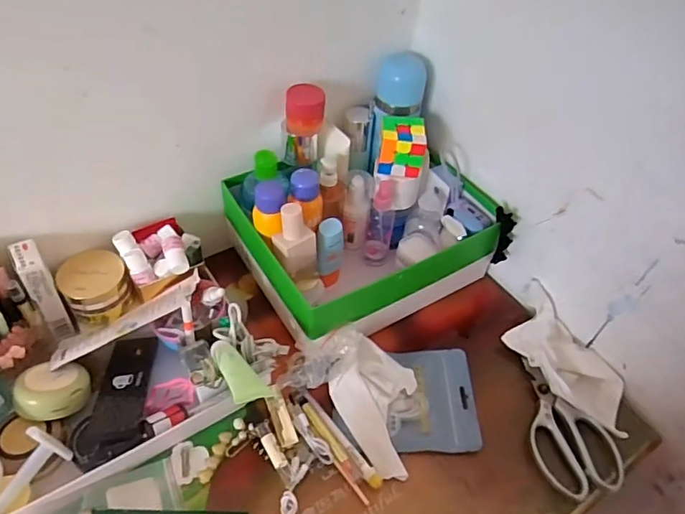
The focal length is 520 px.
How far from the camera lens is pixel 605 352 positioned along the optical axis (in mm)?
624

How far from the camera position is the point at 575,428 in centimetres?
57.6

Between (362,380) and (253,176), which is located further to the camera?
(253,176)

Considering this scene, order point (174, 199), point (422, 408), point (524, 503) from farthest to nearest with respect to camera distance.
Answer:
1. point (174, 199)
2. point (422, 408)
3. point (524, 503)

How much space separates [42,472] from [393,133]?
521mm

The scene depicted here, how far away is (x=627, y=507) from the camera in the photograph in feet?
2.270

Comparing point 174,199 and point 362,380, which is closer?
point 362,380

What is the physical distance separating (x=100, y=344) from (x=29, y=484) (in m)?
0.146

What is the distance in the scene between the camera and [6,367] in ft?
1.778

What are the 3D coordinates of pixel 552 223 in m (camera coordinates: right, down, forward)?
(0.248, -0.039, 0.612)

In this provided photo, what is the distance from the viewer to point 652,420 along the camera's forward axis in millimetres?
604

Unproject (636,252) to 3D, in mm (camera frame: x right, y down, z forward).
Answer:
(304, -5, 536)

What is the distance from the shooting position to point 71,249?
609mm

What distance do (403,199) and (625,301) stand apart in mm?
284

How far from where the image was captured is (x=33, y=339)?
567 mm

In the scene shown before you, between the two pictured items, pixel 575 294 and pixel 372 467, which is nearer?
pixel 372 467

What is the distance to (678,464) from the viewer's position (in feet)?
1.964

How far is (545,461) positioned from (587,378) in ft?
0.401

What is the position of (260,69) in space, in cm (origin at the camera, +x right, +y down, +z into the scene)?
(-10.1, -23.0, 63.8)

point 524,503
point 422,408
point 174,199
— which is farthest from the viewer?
point 174,199

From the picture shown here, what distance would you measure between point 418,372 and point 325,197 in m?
0.250

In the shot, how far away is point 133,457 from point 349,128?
465 mm

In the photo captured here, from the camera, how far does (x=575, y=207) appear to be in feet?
1.899
